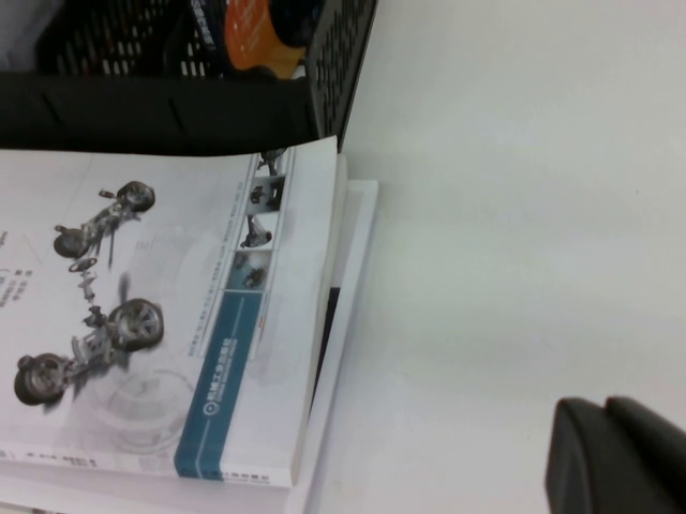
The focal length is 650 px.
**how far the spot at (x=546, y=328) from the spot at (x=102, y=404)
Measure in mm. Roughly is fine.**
Around 227 millimeters.

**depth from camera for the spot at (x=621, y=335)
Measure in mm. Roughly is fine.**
Approximately 342 millimeters.

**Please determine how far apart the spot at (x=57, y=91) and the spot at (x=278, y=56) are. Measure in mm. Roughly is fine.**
Best guess: 151 millimeters.

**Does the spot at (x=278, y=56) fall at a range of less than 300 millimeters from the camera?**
No.

